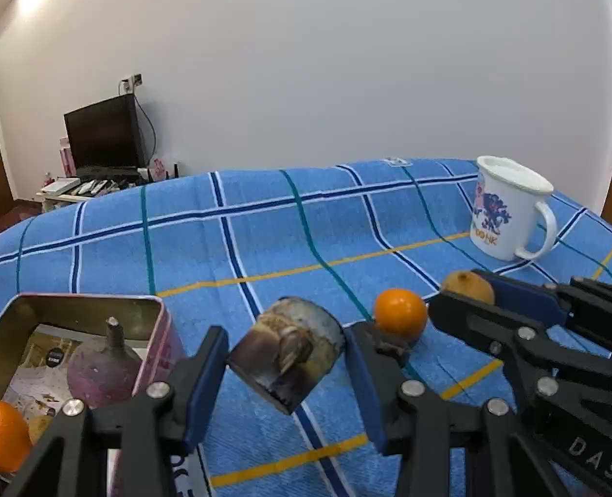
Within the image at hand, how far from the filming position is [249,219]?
0.939 ft

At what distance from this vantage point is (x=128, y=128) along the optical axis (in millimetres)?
1324

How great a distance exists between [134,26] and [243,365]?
6.298 ft

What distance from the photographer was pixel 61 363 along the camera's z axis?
15.3 cm

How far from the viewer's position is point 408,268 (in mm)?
270

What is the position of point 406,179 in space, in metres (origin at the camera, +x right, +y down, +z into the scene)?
(0.124, -0.084, 0.344)

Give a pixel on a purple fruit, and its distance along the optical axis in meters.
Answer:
(105, 370), 0.115 meters

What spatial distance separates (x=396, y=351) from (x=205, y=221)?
209 millimetres

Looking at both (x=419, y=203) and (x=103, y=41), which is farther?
(x=103, y=41)

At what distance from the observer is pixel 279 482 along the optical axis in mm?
112

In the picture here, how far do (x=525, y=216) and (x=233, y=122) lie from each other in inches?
52.13

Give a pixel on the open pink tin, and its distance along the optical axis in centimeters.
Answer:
(51, 307), 16.2 centimeters

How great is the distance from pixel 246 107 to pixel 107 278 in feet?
4.042

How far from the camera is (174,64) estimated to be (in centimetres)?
121.3

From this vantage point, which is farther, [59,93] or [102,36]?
[59,93]

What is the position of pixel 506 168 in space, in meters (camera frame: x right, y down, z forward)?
(0.245, -0.098, 0.292)

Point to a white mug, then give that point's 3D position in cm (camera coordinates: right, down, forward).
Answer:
(509,215), at (21.5, -3.6, 25.9)

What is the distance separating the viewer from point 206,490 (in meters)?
0.105

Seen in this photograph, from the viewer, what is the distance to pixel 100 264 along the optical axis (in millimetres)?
230

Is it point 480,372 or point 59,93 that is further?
point 59,93
